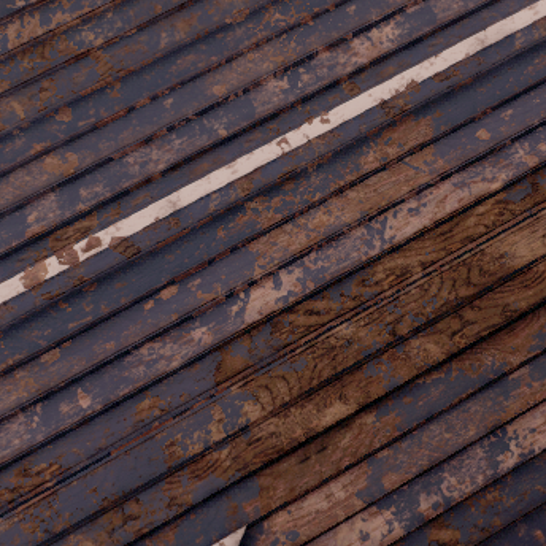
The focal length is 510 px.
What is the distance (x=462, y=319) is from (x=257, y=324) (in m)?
1.10

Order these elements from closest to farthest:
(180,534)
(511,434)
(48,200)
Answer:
1. (511,434)
2. (180,534)
3. (48,200)

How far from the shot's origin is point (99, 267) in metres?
2.91

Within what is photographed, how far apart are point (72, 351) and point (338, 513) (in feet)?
5.34

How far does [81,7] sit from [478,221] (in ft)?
8.61

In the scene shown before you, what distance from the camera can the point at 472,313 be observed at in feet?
8.72

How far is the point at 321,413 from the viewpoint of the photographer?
2.72m

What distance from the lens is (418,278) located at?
8.89 feet

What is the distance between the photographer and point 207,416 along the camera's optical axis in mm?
2782

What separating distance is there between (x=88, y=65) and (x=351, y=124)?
1567mm

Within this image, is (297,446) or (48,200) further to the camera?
(48,200)

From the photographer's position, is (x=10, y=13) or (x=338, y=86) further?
(x=10, y=13)

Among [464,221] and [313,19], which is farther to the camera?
[313,19]

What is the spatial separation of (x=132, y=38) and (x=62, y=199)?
3.33 feet

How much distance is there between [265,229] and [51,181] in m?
1.23

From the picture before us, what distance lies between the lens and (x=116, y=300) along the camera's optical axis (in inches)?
114

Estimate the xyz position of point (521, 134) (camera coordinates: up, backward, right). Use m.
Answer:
(0.79, -2.67, 1.41)

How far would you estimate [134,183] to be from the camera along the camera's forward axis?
2.92 metres

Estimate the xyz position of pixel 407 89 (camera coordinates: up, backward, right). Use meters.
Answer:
(1.06, -2.78, 0.78)

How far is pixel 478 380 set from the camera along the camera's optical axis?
103 inches

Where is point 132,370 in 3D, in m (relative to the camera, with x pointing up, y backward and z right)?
(-0.50, -2.86, -0.72)

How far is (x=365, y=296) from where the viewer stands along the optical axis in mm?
2740

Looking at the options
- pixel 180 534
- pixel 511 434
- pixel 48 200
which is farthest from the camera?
pixel 48 200
